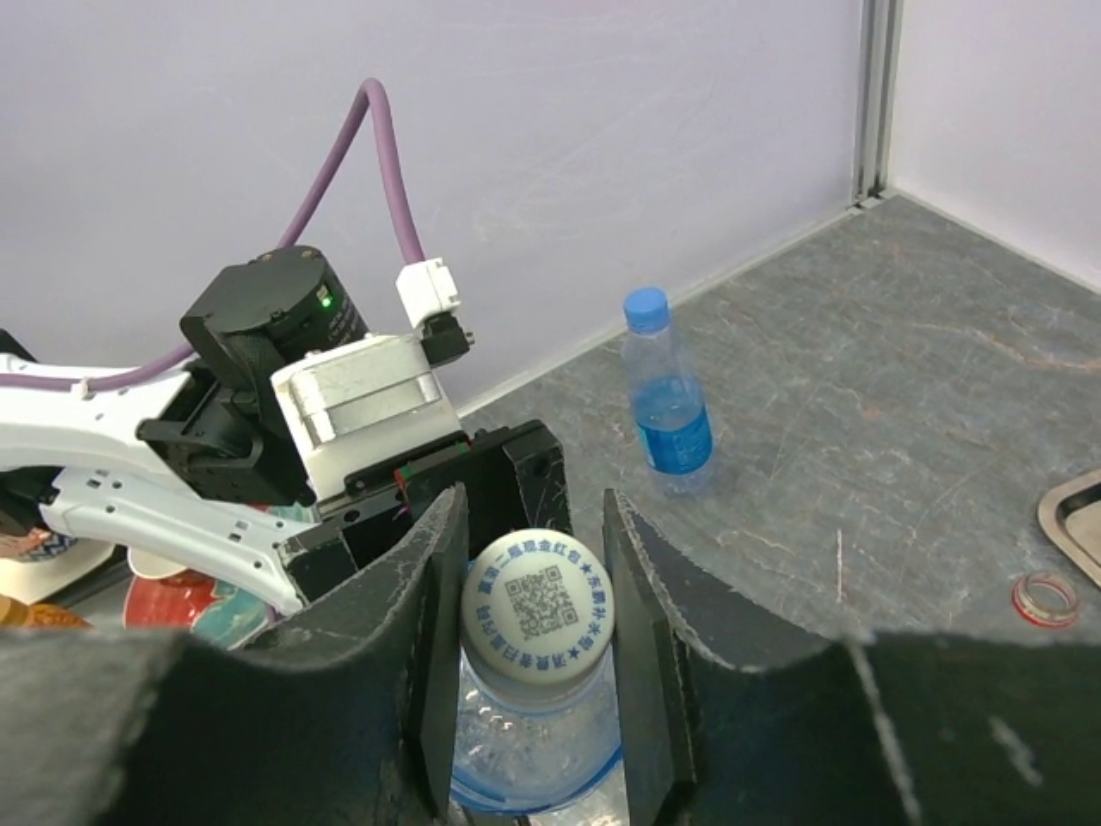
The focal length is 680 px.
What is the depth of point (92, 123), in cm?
54.8
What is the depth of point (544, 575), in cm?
10.8
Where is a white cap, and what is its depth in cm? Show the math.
Pixel: (537, 592)
Edges: (537, 529), (537, 689)
Size in the image = 689 - 529 = 160 px
Real size ≈ 2.5 cm
Distance = focal length · real size / size in the image = 680 · 2.5 / 160 = 10.6 cm
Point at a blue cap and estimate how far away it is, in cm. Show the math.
Pixel: (647, 305)
Edges: (647, 288), (647, 332)
Size in the image = 332 - 288 = 44 px
Real size ≈ 3.3 cm
Distance = focal length · real size / size in the image = 680 · 3.3 / 44 = 51.0 cm
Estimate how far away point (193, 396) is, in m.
0.360
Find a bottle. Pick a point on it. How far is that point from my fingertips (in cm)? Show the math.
Where the fingertips would meet: pixel (538, 508), depth ≈ 14.9 cm
Bottle: pixel (666, 394), depth ≈ 54.2 cm
Forward = object depth - fingertip depth = 54.2 - 14.9 = 39.3 cm
Right of the fingertips ≈ 9.8 cm
Down from the fingertips ≈ -3.6 cm
Distance = √(forward² + right² + down²) = √(39.3² + 9.8² + (-3.6)²) = 40.7 cm
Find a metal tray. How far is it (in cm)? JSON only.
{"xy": [1069, 511], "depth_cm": 52.7}
